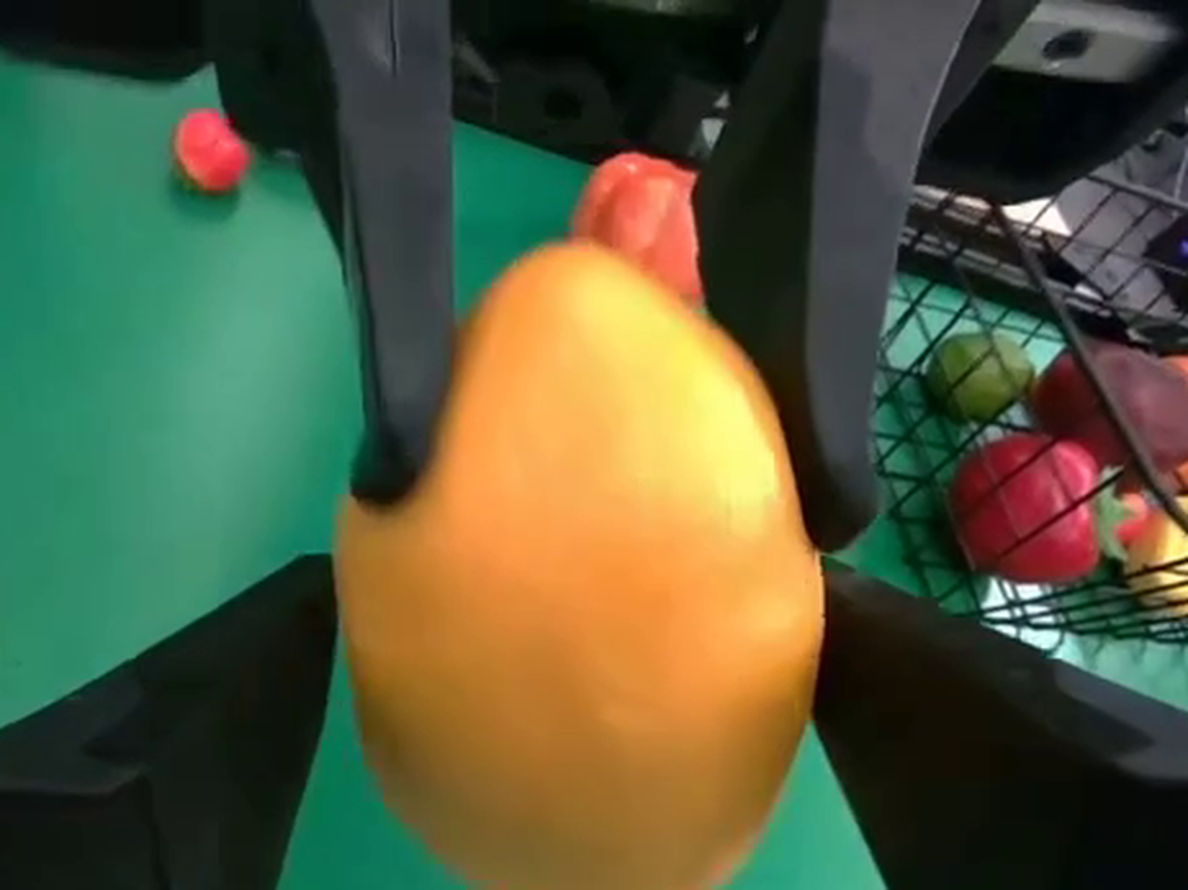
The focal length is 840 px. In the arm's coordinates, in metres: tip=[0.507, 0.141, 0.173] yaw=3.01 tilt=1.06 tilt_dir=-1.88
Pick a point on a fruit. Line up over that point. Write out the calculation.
Fruit: at (569, 618)
Where the gripper would land: (582, 599)
Offset right in the image ~ -0.013 m
Offset up in the image ~ -0.017 m
Image right, in the arm's axes = (cos(yaw), sin(yaw)) = (cos(3.01), sin(3.01)) = (-0.991, 0.131)
Image up, in the arm's axes = (-sin(yaw), cos(yaw)) = (-0.131, -0.991)
Move = offset right * image right + offset up * image up = -0.013 * (-0.991, 0.131) + (-0.017) * (-0.131, -0.991) = (0.015, 0.015) m
Target = tip + move = (0.507, 0.141) + (0.015, 0.015) = (0.522, 0.156) m
Distance to move = sqrt(0.015**2 + 0.015**2) = 0.021 m
Lined up before moving (within 0.02 m)? 0.021 >= 0.02, so no
